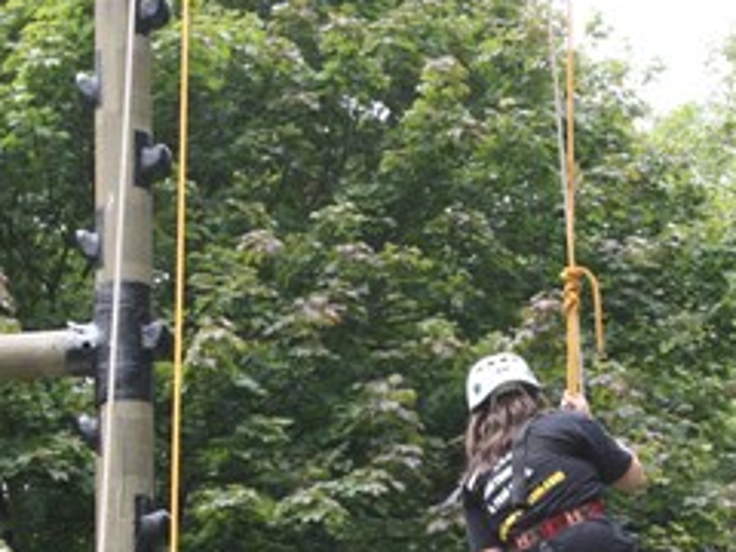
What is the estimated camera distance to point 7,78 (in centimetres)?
2001

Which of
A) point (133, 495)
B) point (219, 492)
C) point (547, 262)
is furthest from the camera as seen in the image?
point (547, 262)

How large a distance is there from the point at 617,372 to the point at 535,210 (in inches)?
103

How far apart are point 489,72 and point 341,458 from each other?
4383mm

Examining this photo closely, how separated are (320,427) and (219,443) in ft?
3.03

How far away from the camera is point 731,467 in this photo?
77.4 ft

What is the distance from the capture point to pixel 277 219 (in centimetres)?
2062

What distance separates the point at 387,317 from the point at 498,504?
11.2m

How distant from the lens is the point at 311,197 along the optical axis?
2123 cm

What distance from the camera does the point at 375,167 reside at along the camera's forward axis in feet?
69.9

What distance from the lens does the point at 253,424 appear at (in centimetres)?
1839

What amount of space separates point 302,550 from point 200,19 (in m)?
4.03

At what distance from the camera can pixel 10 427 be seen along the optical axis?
18173 millimetres

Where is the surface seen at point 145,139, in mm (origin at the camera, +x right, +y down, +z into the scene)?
(-610, -374, 7173)

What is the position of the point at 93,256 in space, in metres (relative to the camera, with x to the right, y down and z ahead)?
(-0.75, -0.05, 7.11)

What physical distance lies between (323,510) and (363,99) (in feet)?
15.8

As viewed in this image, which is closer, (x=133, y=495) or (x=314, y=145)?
(x=133, y=495)

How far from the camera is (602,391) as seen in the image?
18.4m

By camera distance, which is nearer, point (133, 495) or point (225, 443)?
point (133, 495)

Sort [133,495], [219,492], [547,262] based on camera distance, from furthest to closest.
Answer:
[547,262] → [219,492] → [133,495]

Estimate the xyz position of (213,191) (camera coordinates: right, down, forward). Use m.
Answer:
(-1.22, -0.66, 20.57)

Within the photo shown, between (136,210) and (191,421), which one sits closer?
(136,210)

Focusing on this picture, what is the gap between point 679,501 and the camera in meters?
19.7
